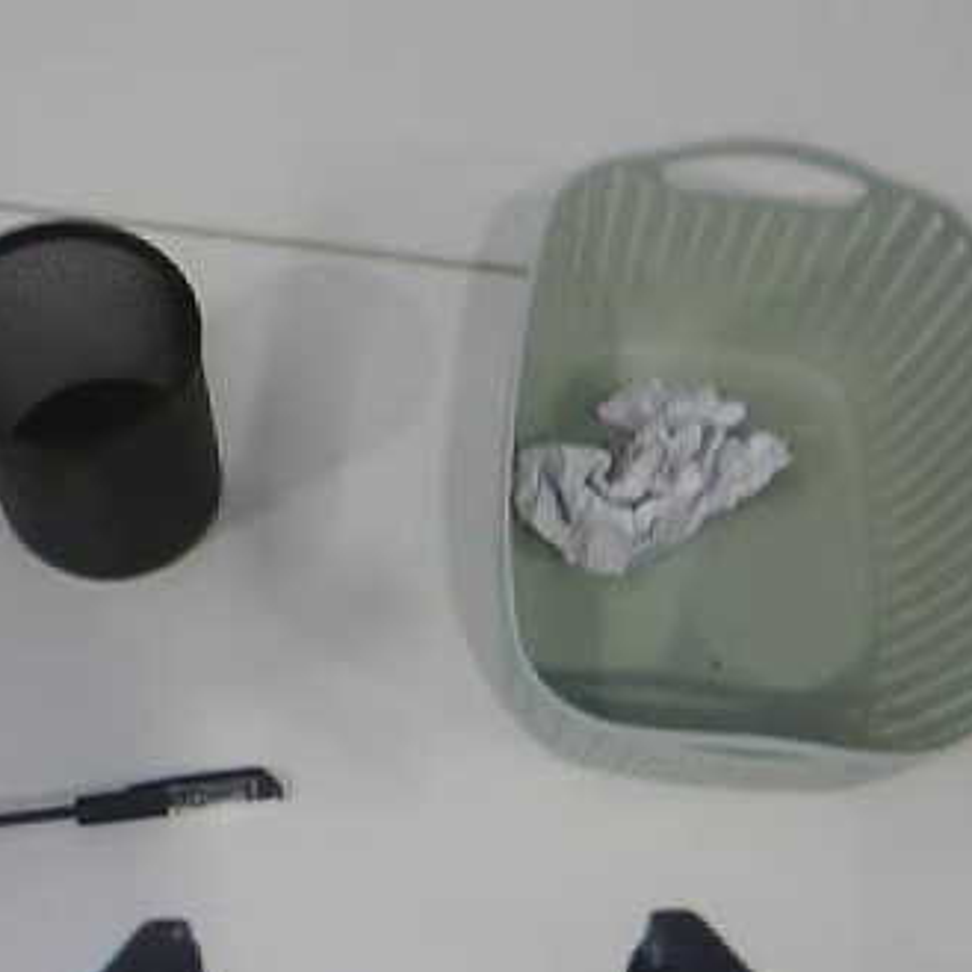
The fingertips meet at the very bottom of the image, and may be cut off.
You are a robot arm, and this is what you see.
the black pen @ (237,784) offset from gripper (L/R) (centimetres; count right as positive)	-5.3
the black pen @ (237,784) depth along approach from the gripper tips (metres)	0.330
